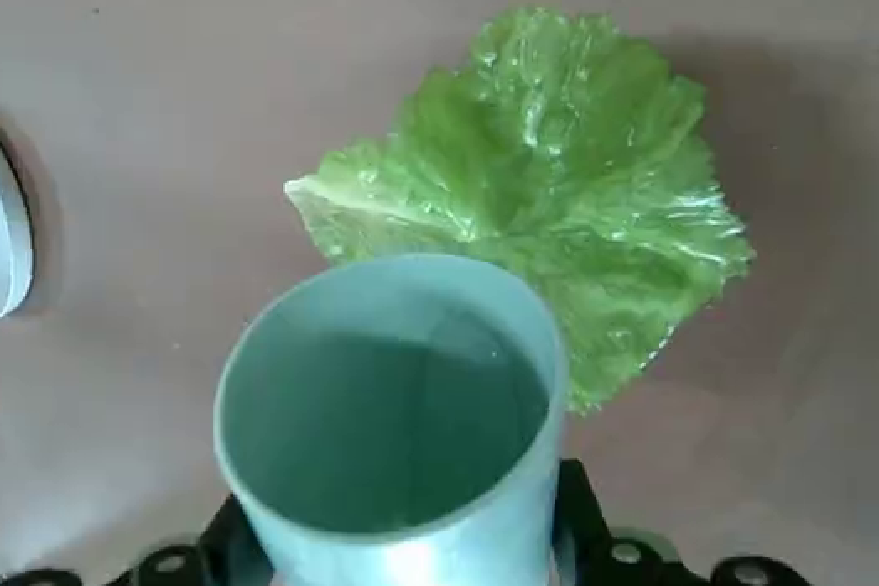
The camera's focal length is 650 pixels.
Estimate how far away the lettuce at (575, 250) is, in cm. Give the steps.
Real size ≈ 11.3 cm
Opposite edges: (433, 72), (657, 351)
Apparent size = √((657 − 433)² + (351 − 72)²) = 358 px
Distance = focal length × real size ÷ apparent size = 650 × 11.3 ÷ 358 = 20.5 cm
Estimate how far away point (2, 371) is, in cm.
63.1
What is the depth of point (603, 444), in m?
0.279
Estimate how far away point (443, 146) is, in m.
0.209
